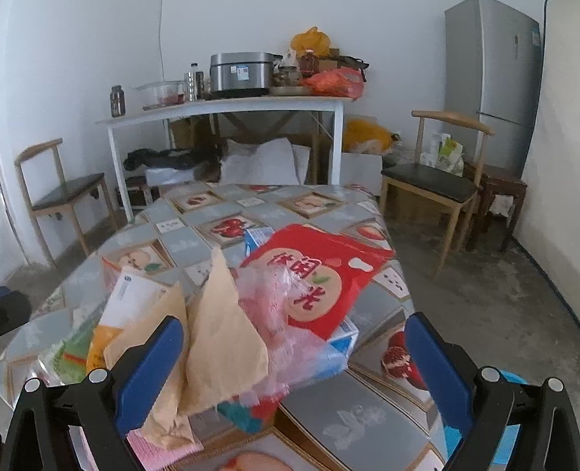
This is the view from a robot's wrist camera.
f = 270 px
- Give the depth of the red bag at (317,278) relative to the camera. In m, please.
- 0.232 m
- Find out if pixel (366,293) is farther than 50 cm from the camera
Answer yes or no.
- no
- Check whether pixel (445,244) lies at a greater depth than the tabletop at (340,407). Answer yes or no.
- yes
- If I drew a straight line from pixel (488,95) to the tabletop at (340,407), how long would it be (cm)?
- 193.7 cm
